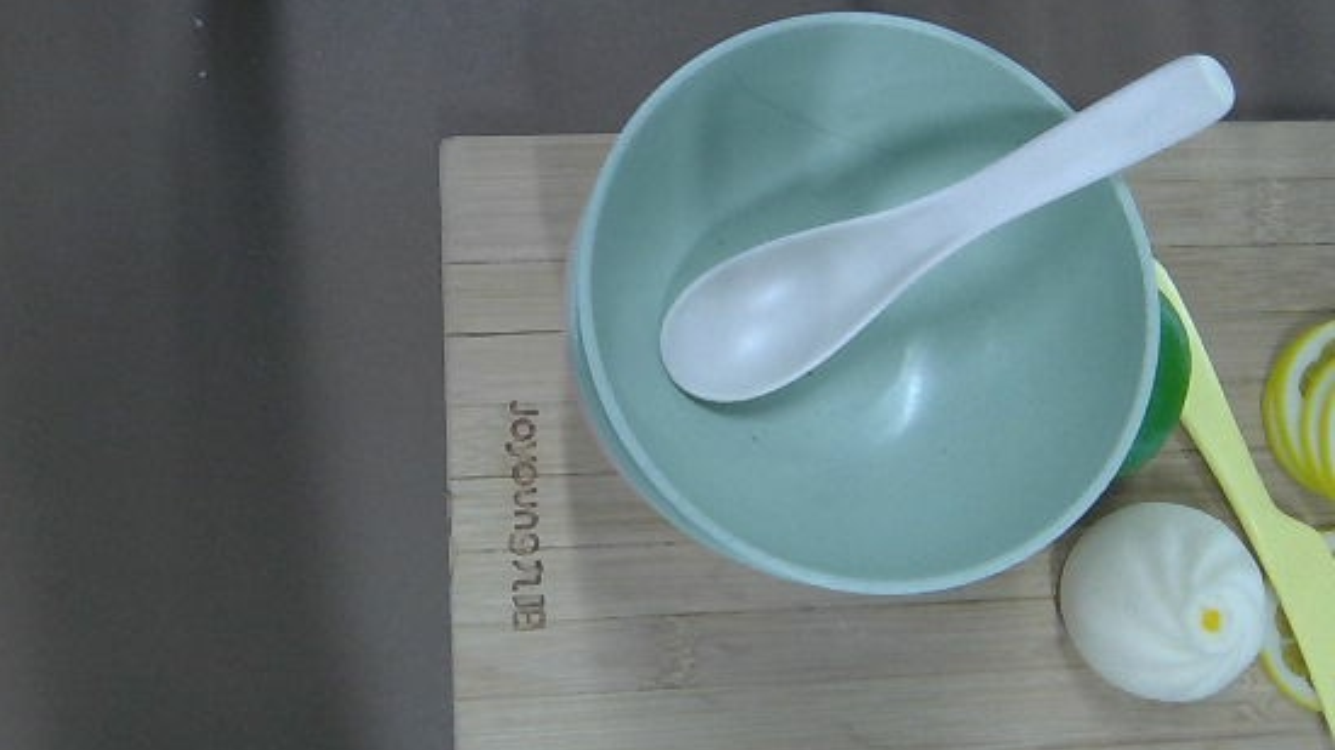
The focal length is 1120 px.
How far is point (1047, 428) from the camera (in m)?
0.272
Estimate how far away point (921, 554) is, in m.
0.257
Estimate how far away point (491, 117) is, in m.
0.371
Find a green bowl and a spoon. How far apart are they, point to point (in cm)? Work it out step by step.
Green bowl: pixel (972, 423), depth ≈ 29.0 cm
Spoon: pixel (787, 302), depth ≈ 29.4 cm
Offset across the image ≈ 5.6 cm
Depth offset = 29.4 − 29.0 = 0.4 cm
Straight-line distance = √(offset across the image² + depth offset²) = √(5.6² + 0.4²) = 5.6 cm
